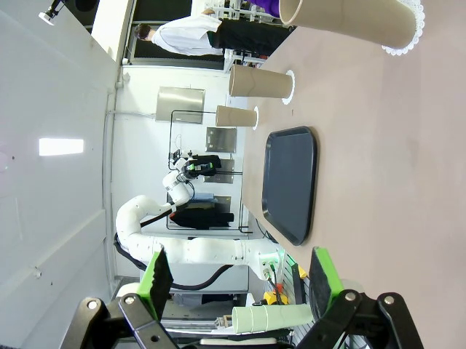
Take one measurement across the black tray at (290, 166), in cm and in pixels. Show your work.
True span ≈ 26.2 cm
Edge pixels: (285, 236), (293, 129)
Apparent span = √((293 − 285)² + (236 − 129)²) = 107 px
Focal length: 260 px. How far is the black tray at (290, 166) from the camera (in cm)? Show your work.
Distance = focal length × true span / apparent span = 260 × 26.2 / 107 = 63.7 cm
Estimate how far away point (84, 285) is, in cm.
299.4
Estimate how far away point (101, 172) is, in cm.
377.4
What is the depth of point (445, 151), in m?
0.212
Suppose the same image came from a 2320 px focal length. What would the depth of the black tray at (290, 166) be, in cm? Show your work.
Distance = focal length × true span / apparent span = 2320 × 26.2 / 107 = 568.1 cm
